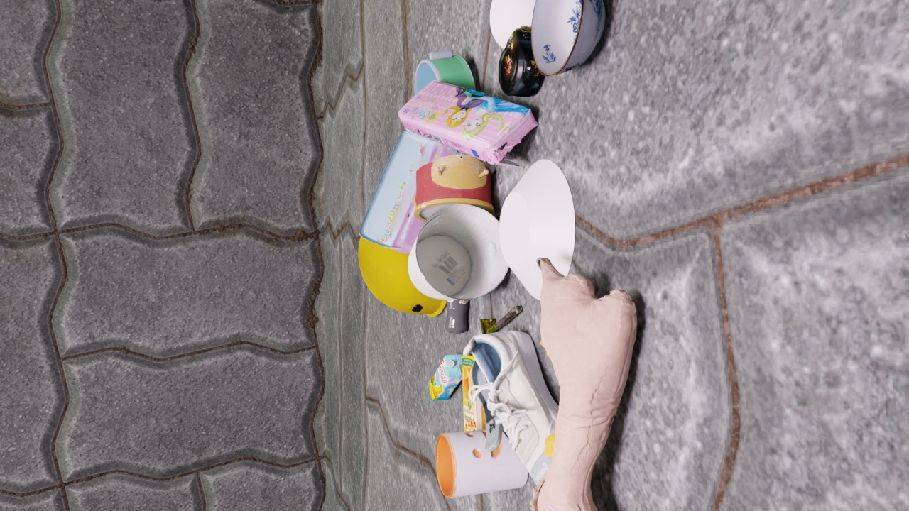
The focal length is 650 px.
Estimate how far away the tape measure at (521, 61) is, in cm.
81.0
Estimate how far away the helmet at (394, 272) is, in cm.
124.1
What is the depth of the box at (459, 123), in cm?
89.9
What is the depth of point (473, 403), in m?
0.934
